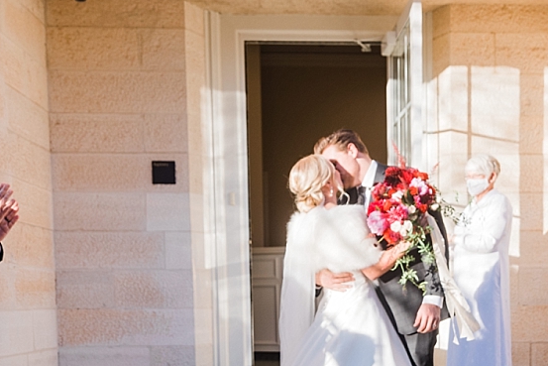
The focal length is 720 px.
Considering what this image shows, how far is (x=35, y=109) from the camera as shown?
18.3ft

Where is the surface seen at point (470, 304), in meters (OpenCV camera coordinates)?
(1.34, 0.82, 4.77)

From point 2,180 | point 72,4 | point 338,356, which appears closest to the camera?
point 338,356

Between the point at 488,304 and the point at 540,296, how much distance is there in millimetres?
933

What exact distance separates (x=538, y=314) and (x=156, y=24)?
3722 mm

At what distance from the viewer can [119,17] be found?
19.1ft

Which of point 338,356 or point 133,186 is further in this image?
point 133,186

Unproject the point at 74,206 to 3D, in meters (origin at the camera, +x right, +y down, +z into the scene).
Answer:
(-1.51, 0.19, 5.77)

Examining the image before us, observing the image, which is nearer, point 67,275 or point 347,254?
point 347,254

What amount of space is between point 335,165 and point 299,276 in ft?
3.06

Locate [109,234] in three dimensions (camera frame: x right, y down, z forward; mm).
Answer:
(-1256, 406, 5760)

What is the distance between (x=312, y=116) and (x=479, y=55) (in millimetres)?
3946

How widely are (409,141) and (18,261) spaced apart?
286cm

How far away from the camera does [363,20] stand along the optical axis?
6.13 meters

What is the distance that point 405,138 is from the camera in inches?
219

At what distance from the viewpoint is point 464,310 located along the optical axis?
12.5 feet

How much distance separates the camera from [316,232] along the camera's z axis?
370cm

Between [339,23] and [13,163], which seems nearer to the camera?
[13,163]

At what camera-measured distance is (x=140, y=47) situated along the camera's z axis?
19.1 feet

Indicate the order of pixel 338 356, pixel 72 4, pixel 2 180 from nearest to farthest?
pixel 338 356 → pixel 2 180 → pixel 72 4

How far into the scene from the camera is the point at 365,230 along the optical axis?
3.67 m

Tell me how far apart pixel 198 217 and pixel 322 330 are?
7.72 feet

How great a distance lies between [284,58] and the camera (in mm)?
9313
